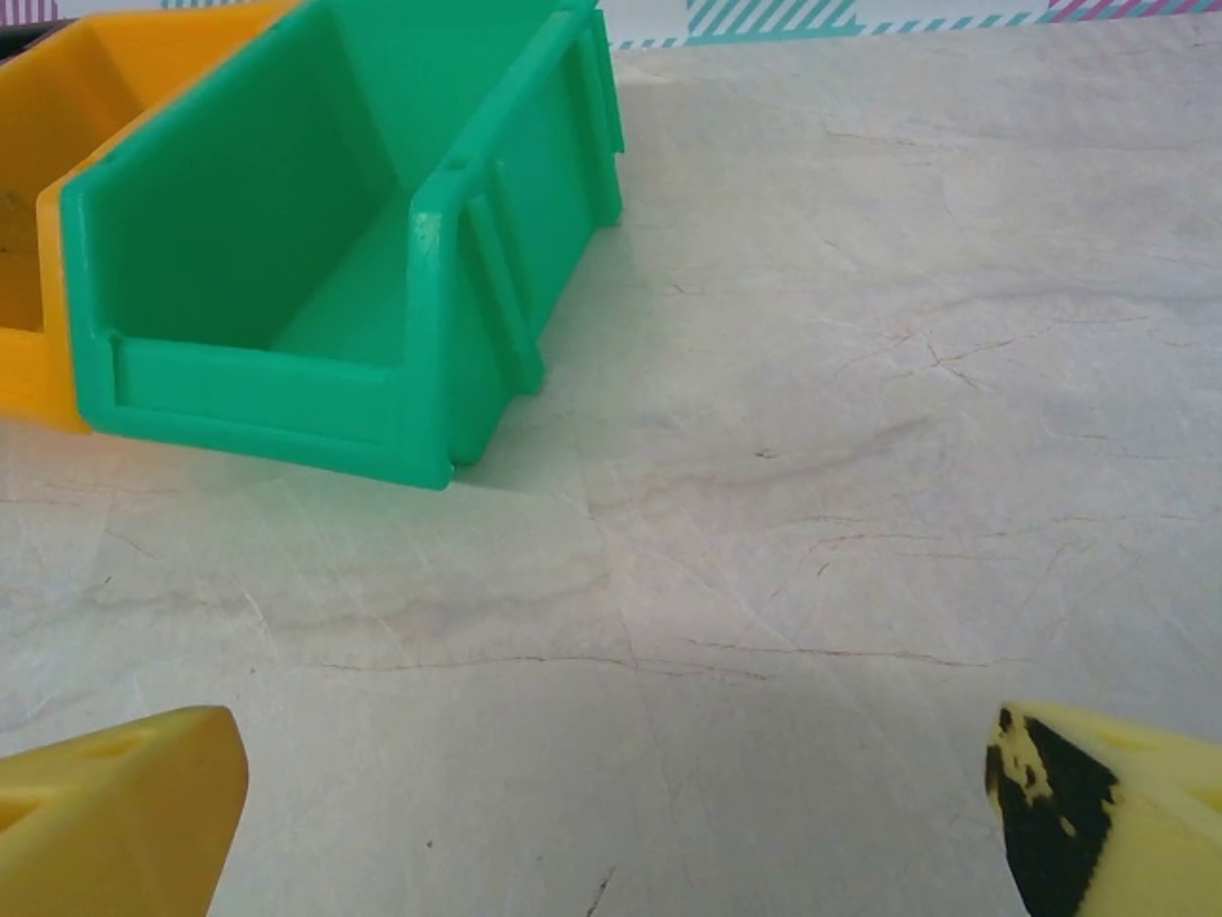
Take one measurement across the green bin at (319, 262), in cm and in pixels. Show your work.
Actual span ≈ 15.7 cm
Edge pixels: (65, 243), (587, 243)
Span in the image = 587 − 65 = 522 px
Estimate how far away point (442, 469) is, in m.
0.18
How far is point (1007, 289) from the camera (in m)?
0.23
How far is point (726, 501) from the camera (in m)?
0.20
